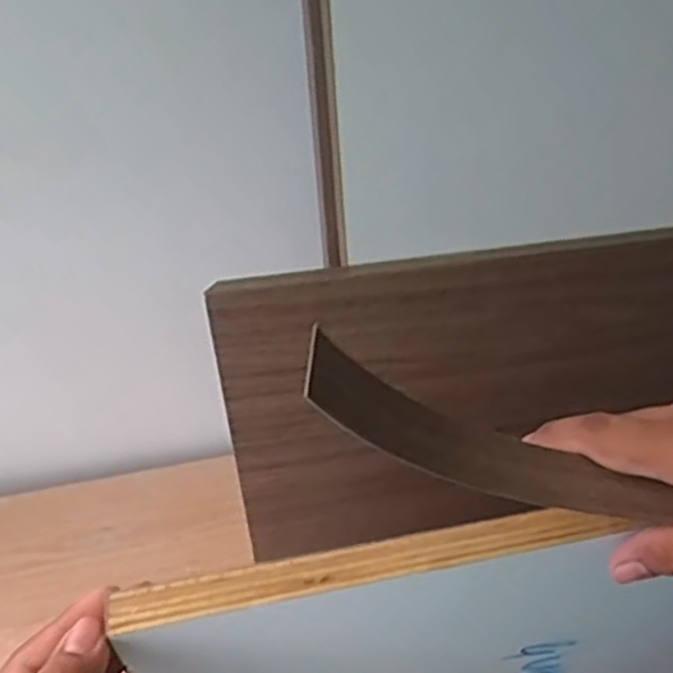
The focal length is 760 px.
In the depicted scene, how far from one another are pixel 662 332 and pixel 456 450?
1.251 ft

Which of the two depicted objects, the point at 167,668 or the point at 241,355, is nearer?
the point at 167,668

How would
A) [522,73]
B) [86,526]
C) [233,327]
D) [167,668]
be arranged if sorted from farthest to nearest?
1. [86,526]
2. [522,73]
3. [233,327]
4. [167,668]

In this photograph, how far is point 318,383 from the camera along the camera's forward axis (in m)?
0.26

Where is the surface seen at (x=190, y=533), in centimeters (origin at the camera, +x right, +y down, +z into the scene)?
(-16.8, 23.1, 88.5)

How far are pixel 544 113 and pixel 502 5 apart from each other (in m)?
0.09

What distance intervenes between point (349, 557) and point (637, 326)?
0.38 metres

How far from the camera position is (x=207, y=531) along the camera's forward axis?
0.88 meters

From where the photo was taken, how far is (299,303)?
55.2 centimetres

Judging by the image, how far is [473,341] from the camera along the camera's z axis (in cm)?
58.6

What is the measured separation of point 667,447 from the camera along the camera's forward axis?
0.980 feet

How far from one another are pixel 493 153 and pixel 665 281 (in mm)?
217

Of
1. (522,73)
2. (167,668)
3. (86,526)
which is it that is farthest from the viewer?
(86,526)

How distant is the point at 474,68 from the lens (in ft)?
2.23

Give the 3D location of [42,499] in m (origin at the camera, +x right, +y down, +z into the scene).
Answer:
(-0.339, 0.194, 0.908)

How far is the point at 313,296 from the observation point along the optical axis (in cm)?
55.2

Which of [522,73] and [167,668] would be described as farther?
[522,73]

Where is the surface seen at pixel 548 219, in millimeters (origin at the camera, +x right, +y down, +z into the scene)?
(203, -110, 721)

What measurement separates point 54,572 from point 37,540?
49mm

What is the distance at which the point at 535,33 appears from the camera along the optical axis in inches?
24.88

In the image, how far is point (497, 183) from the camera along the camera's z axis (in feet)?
2.40
